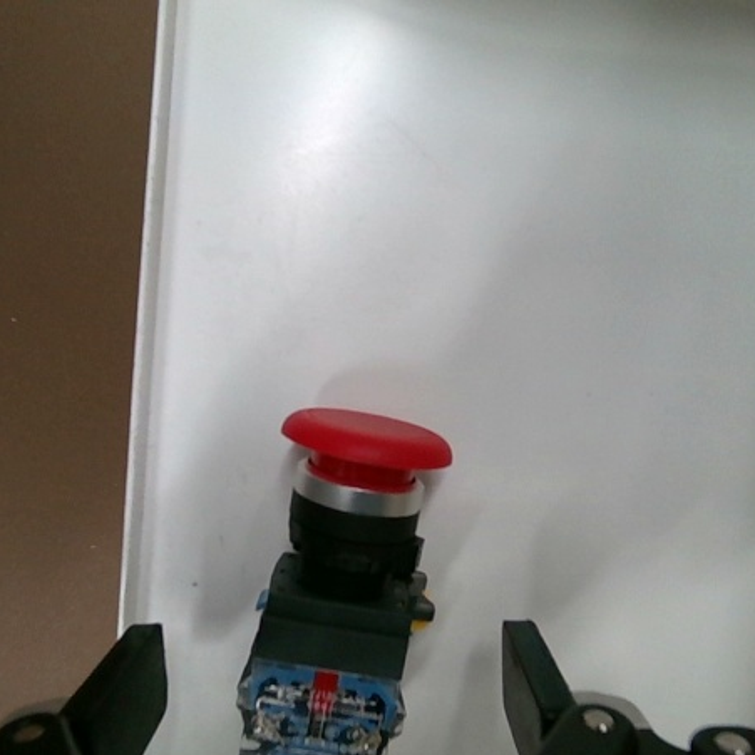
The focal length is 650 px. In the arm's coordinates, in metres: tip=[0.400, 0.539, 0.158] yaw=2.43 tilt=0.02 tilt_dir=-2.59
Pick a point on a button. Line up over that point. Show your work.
Button: at (347, 586)
Where the gripper would land: (332, 640)
Error right in the picture ≈ 0.004 m
Error up in the picture ≈ 0.022 m
Picture right, in the arm's axes = (cos(yaw), sin(yaw)) = (cos(2.43), sin(2.43)) = (-0.757, 0.653)
Picture up, in the arm's axes = (-sin(yaw), cos(yaw)) = (-0.653, -0.757)
Move = error right × picture right + error up × picture up = 0.004 × (-0.757, 0.653) + 0.022 × (-0.653, -0.757) = (-0.017, -0.014) m
Target = tip + move = (0.400, 0.539) + (-0.017, -0.014) = (0.383, 0.525) m
Distance to move = √((-0.017)² + (-0.014)²) = 0.022 m
Already lined up (within 0.02 m)? 0.022 ≥ 0.02, so no
